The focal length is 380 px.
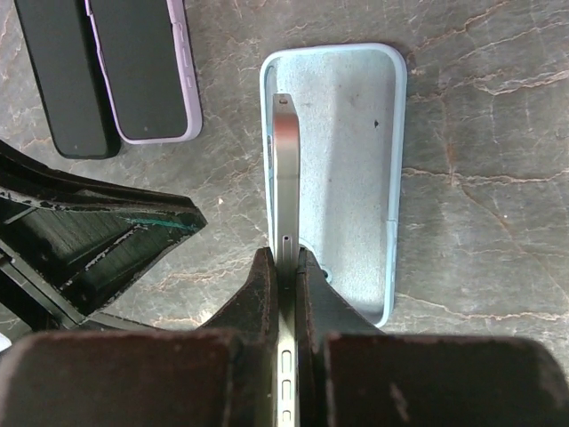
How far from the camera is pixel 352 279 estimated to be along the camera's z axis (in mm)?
228

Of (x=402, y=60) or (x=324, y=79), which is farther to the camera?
(x=324, y=79)

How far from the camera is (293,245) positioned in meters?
0.116

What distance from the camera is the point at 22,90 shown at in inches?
13.91

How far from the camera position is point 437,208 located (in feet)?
0.616

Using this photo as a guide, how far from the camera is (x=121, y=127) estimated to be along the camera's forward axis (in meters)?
0.276

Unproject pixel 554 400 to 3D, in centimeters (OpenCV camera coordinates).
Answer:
(2.2, 1.5, 3.0)

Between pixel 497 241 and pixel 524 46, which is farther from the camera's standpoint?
pixel 497 241

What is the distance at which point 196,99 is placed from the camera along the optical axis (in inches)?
9.55

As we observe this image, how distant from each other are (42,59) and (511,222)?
0.344 meters

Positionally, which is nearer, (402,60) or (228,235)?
(402,60)

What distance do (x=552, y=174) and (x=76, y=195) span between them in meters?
0.218

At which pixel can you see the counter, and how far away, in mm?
(497, 222), 175 mm

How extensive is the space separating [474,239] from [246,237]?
14.2cm

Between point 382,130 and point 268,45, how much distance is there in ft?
0.258

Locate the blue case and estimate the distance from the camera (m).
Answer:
(356, 160), 0.202 m

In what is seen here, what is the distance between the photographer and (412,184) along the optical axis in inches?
7.52

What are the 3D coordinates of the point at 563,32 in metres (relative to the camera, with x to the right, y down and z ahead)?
(0.106, -0.069, 0.142)

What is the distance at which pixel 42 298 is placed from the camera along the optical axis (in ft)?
0.601
